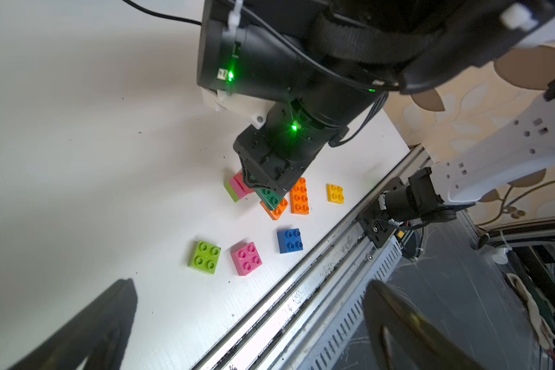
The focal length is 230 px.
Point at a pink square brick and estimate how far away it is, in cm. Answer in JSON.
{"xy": [247, 261], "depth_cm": 32.2}
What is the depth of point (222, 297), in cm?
30.7
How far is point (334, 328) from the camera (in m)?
0.35
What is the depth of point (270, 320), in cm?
32.1
